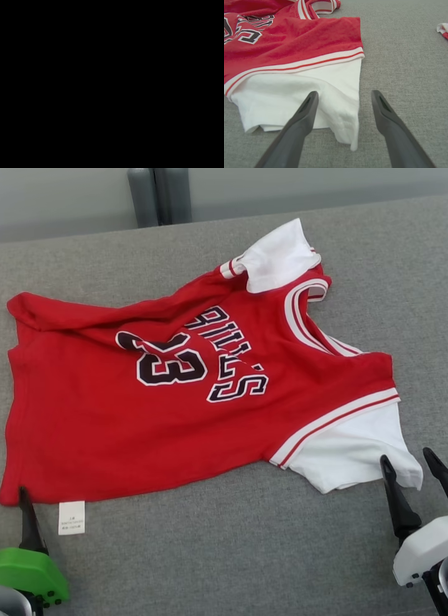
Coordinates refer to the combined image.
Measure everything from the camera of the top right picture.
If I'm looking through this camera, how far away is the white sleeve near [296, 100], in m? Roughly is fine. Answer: Depth: 0.13m.
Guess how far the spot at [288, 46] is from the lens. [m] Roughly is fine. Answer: 0.16m.
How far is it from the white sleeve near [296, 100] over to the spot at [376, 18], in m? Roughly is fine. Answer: It comes to 0.20m.
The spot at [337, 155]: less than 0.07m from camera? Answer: No
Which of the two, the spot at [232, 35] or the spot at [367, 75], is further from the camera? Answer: It would be the spot at [232, 35].
